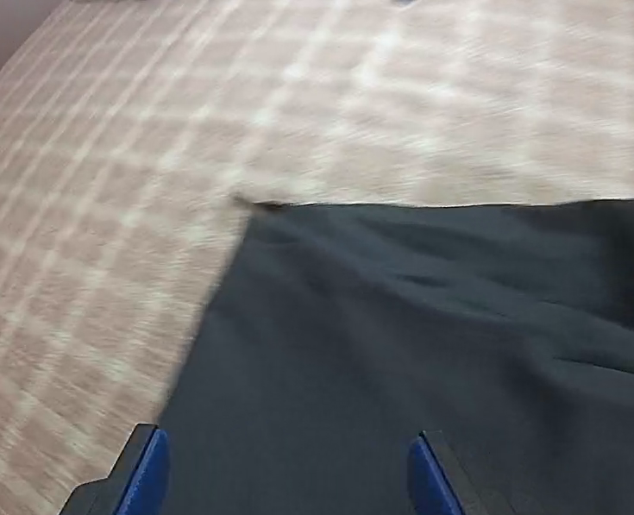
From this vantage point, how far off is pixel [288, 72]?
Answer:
roughly 30.6 centimetres
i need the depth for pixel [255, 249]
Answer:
roughly 23.4 centimetres
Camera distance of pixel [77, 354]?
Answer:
roughly 23.2 centimetres
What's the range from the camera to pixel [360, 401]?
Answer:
roughly 18.1 centimetres
